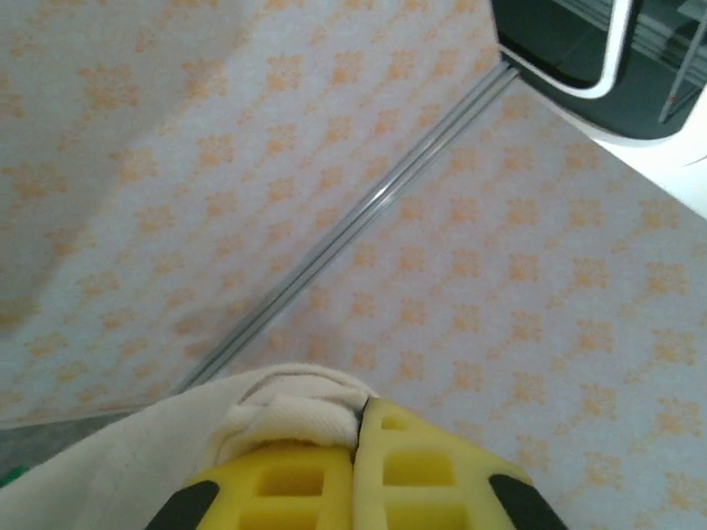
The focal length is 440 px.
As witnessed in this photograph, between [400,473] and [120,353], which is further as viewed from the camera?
[120,353]

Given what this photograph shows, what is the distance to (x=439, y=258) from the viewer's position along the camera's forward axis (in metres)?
0.757

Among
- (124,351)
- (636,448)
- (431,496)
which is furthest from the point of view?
(124,351)

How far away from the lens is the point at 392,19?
1.743 ft

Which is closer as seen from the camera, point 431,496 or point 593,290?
point 431,496

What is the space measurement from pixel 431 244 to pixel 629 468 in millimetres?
435

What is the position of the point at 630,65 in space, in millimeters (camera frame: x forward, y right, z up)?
(2054, 1348, 958)

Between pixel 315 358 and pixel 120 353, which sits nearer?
pixel 120 353

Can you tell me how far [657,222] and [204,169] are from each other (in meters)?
0.642

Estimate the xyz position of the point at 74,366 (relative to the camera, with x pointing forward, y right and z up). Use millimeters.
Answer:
(670, -426, -156)

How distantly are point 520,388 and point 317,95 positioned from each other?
0.522 metres

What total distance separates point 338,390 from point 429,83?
0.667m

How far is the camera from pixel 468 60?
0.675 metres

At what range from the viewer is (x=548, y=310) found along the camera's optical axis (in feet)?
2.206

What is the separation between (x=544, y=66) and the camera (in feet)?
7.603

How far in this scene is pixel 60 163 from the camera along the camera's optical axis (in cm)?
42.5

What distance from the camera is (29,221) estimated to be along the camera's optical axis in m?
0.450

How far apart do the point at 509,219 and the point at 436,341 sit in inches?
9.37

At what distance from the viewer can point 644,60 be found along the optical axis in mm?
2030

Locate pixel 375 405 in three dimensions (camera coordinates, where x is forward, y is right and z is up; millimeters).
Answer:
(81, 5, -26)

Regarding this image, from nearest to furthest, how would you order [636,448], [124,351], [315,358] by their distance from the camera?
[636,448]
[124,351]
[315,358]

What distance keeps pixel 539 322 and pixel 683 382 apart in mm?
195

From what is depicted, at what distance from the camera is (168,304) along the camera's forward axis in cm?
69.6
